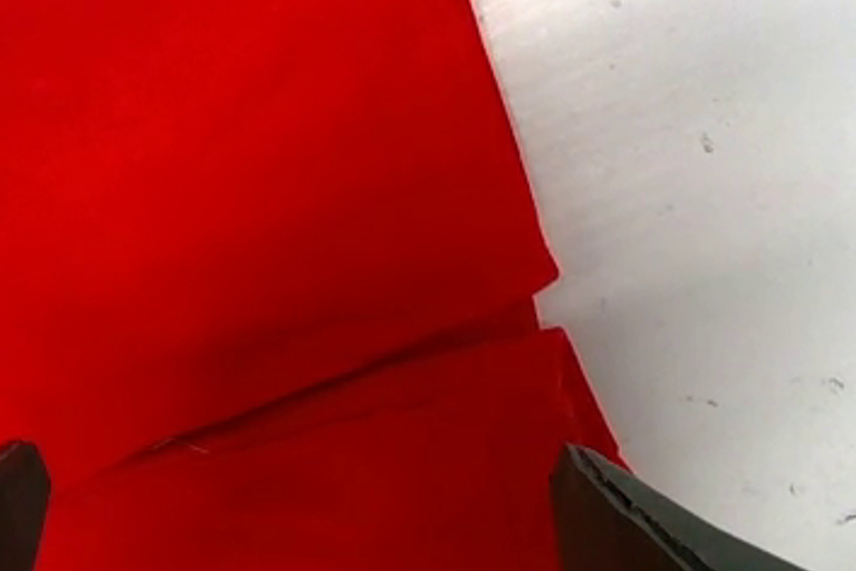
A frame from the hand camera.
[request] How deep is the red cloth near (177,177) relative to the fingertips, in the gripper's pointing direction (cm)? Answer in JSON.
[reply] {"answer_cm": 7.3}
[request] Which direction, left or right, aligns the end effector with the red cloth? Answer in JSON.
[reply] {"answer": "left"}
